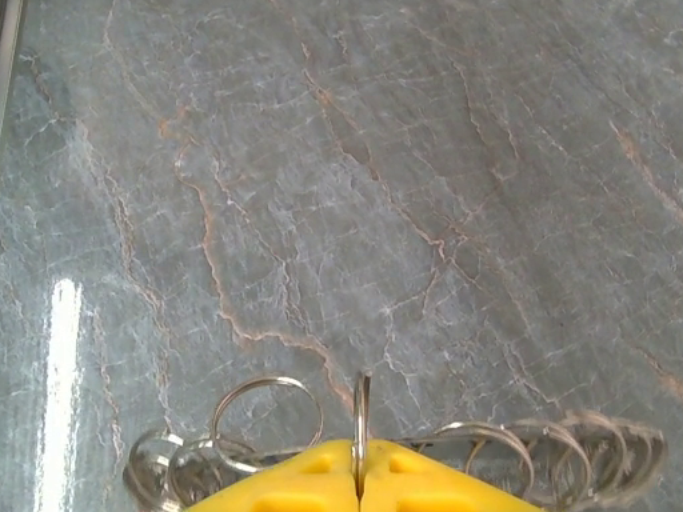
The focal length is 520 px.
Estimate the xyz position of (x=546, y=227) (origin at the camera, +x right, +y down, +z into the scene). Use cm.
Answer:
(12.6, -1.8, 31.5)

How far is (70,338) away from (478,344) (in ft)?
0.681

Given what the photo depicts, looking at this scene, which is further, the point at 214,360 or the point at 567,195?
the point at 567,195

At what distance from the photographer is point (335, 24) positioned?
0.374 metres

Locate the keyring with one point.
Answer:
[360,418]

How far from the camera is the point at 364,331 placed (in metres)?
0.275

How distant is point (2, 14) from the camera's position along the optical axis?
34.6cm

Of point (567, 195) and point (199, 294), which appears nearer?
point (199, 294)

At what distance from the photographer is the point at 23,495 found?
22.7 cm

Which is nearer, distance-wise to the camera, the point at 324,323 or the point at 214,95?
the point at 324,323

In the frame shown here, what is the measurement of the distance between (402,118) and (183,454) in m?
0.237

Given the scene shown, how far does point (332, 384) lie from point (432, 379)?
52 millimetres

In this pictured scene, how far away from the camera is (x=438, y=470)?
3.03 inches

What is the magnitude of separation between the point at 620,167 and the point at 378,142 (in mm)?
165

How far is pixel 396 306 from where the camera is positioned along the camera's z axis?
28.2cm

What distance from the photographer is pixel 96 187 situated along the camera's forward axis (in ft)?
0.977

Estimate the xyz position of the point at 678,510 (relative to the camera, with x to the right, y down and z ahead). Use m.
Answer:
(0.169, 0.127, 0.247)

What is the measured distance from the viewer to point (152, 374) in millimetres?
255
